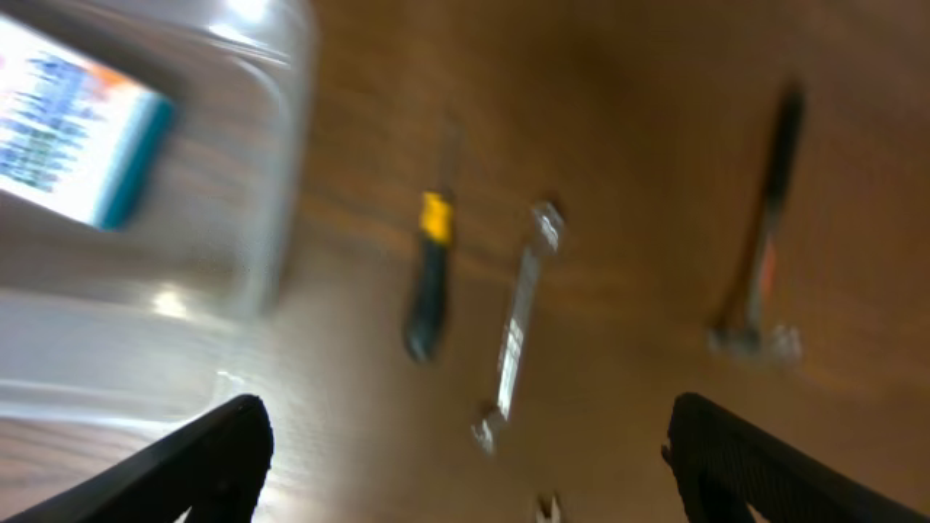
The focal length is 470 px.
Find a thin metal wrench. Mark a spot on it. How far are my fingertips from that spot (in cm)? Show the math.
Where the fingertips would meet: at (459, 432), depth: about 9.5 cm
Thin metal wrench: at (547, 218), depth: about 30.8 cm
Forward = object depth - fingertip depth = 30.8 - 9.5 = 21.3 cm
Right of the fingertips: about 5.6 cm
Down from the fingertips: about -6.1 cm
Distance = sqrt(forward^2 + right^2 + down^2) = sqrt(21.3^2 + 5.6^2 + (-6.1)^2) = 22.9 cm
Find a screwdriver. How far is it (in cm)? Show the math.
Pixel: (427, 313)
Edge pixels: (419, 360), (454, 117)
Size in pixels = sqrt((454 - 419)^2 + (360 - 117)^2) = 246 px
Physical size: about 15.1 cm
Distance from the camera = focal length * physical size / size in pixels = 470 * 15.1 / 246 = 28.8 cm
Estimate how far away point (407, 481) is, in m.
0.319
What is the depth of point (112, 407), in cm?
27.8
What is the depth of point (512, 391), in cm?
32.3
